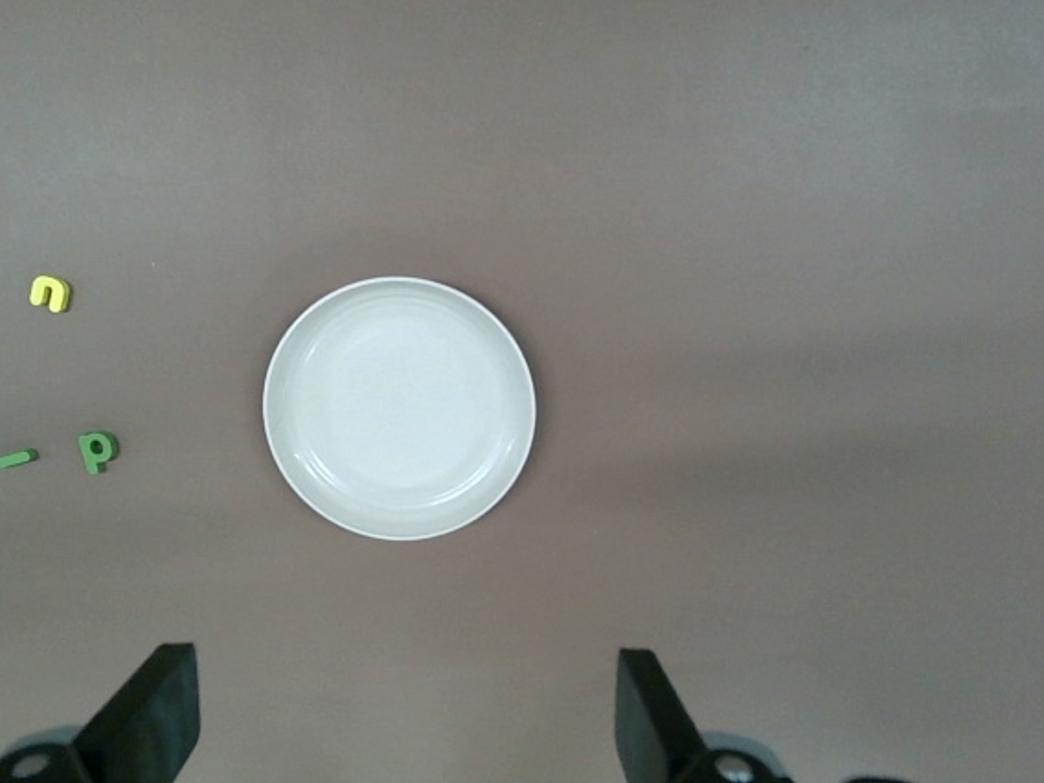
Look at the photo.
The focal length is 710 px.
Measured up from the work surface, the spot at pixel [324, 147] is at 0 cm.
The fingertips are 38 cm off the work surface.
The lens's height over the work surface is 52 cm.
